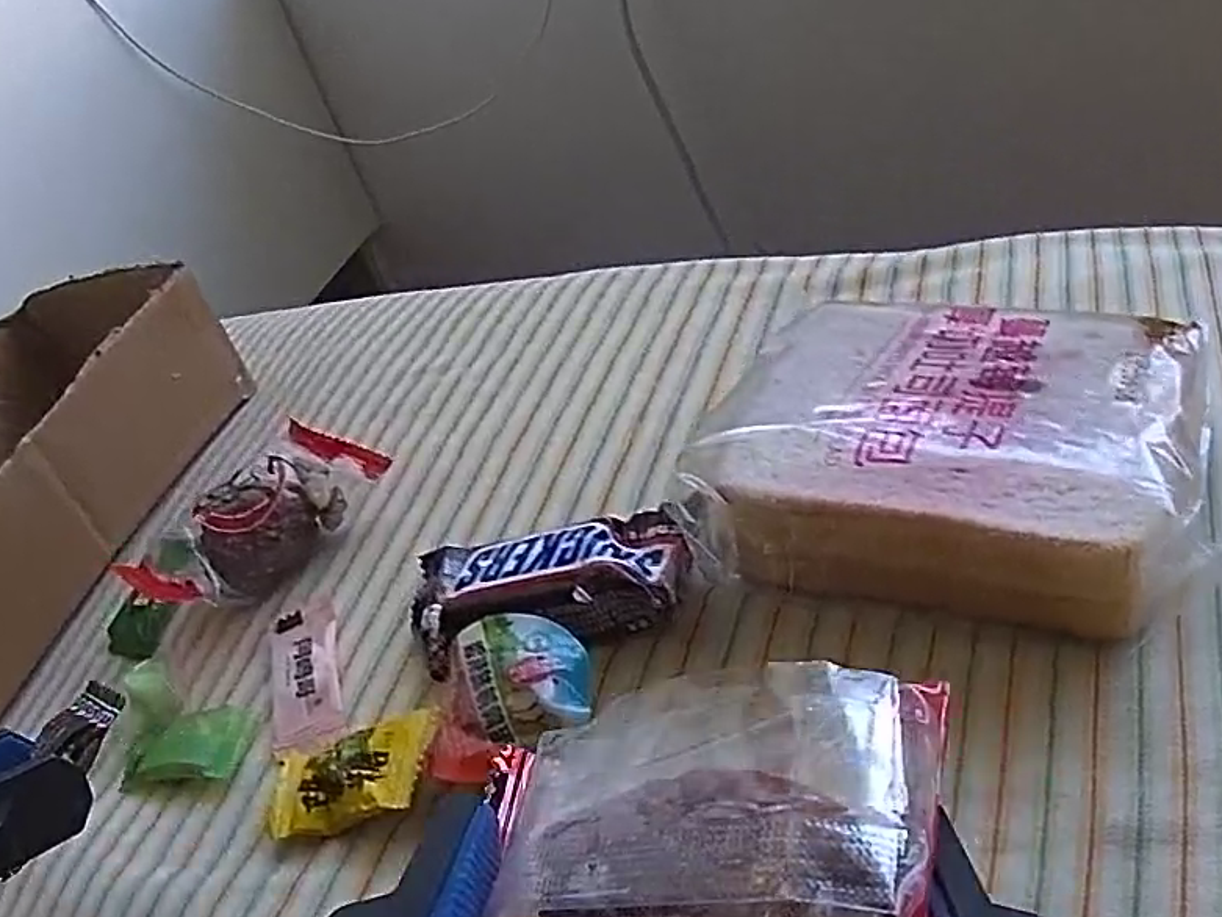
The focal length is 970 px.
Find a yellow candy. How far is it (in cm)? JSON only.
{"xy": [346, 773], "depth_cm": 21.2}
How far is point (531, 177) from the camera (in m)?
0.70
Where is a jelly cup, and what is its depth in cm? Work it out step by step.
Pixel: (517, 672)
Endpoints: (451, 680), (595, 680)
Size in pixels = 595 - 451 = 144 px
Actual size: about 3.3 cm
Distance from the camera = focal length * actual size / size in pixels = 970 * 3.3 / 144 = 22.2 cm
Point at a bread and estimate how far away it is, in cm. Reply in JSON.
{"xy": [964, 467], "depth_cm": 18.2}
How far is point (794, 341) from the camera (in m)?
0.24
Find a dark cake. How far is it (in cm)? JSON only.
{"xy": [720, 859], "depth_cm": 9.1}
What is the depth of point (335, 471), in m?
0.28
